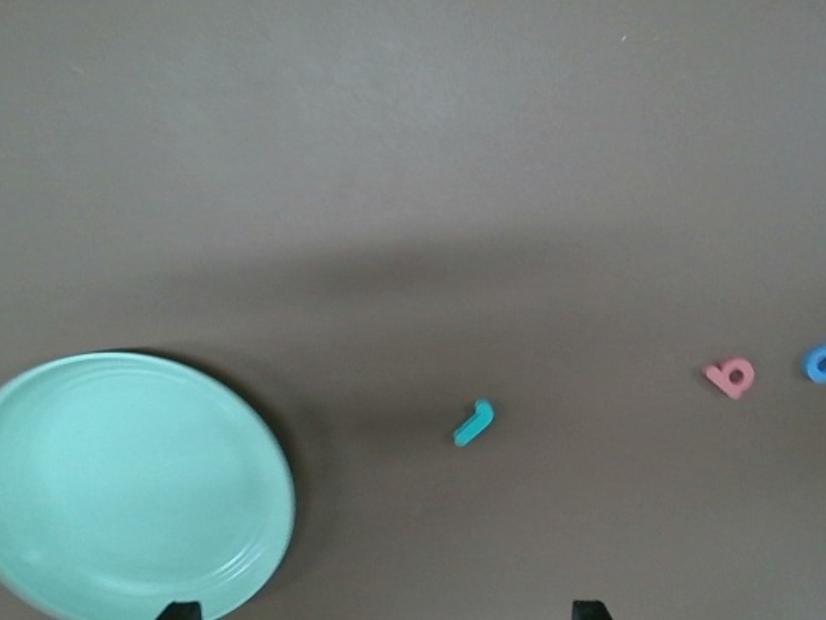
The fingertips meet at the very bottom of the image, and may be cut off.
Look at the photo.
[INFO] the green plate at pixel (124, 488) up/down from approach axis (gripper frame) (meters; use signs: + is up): -0.030
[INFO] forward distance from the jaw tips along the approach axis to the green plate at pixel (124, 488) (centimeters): 23.8
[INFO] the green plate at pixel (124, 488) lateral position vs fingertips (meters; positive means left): 0.188
